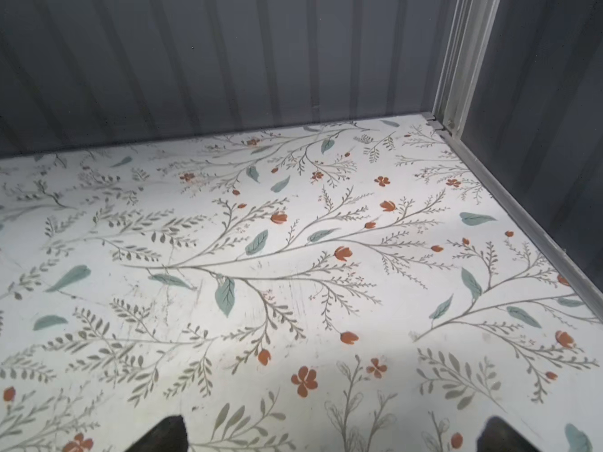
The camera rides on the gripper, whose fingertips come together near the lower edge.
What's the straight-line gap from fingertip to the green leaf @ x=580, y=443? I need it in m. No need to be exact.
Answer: 0.16 m in a straight line.
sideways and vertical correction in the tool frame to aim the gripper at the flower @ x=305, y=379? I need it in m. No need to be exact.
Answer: Go 0.02 m left and 0.06 m down.
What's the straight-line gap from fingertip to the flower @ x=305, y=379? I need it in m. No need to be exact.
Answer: 0.10 m in a straight line.
